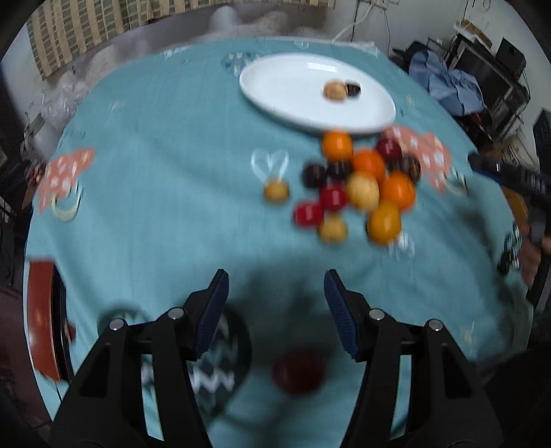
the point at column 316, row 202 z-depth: 20cm
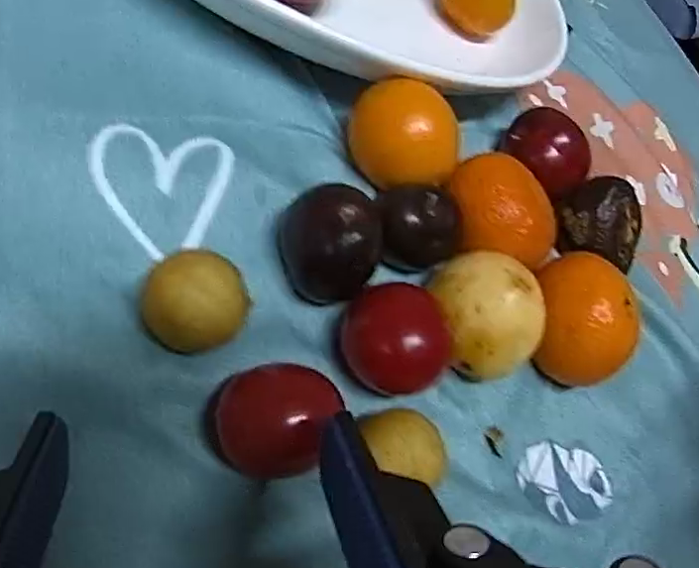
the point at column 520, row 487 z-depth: 19cm
